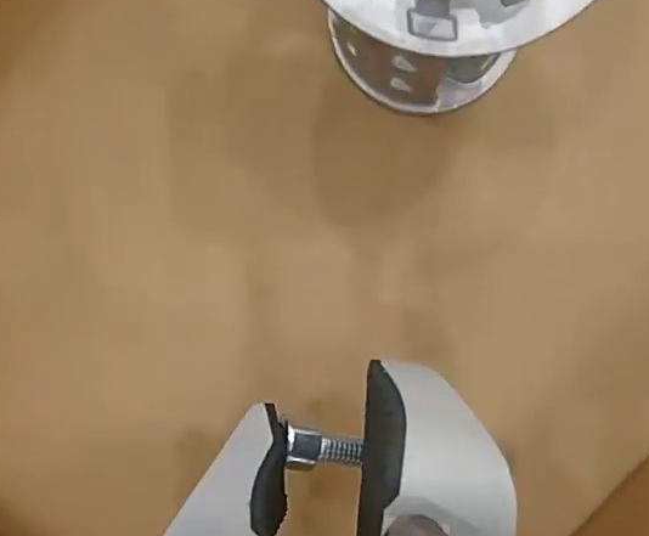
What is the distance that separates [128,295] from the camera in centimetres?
14.8

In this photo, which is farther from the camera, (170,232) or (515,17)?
(170,232)

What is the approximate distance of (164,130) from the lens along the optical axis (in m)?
0.146

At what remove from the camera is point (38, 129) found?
0.490ft

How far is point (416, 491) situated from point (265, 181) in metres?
0.083

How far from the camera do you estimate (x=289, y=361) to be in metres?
0.143

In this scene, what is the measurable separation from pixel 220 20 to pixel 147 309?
0.070 metres

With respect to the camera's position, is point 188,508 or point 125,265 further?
point 125,265

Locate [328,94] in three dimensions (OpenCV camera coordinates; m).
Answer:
(0.001, -0.038, 0.141)

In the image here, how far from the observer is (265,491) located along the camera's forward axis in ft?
0.321

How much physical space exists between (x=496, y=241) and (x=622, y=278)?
0.031 metres

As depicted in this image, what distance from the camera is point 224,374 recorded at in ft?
0.477

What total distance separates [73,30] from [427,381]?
4.58 inches

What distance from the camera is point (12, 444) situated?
15.2 cm

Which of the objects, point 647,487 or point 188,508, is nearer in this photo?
point 188,508

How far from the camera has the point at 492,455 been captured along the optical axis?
0.092 m

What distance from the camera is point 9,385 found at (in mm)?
152

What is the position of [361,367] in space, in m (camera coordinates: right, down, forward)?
(0.009, 0.025, 0.141)

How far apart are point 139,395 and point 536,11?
121mm

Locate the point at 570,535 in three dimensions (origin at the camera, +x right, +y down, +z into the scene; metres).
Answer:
(0.062, 0.068, 0.136)

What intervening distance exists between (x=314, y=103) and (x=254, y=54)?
0.058ft
